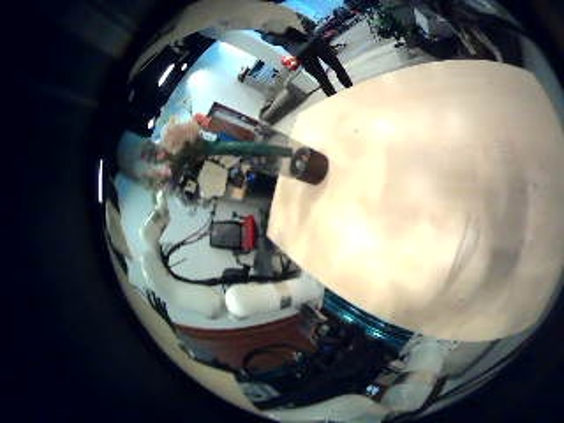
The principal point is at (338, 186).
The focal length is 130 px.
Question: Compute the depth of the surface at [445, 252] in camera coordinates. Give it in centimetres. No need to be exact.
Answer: 19 cm

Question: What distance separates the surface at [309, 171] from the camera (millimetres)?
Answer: 404 mm

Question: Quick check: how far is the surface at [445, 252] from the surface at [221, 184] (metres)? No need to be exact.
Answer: 0.62 m

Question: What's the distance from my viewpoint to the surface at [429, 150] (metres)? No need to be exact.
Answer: 0.26 m

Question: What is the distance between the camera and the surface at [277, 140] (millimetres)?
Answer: 319 mm

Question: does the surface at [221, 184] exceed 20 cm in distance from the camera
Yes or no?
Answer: yes

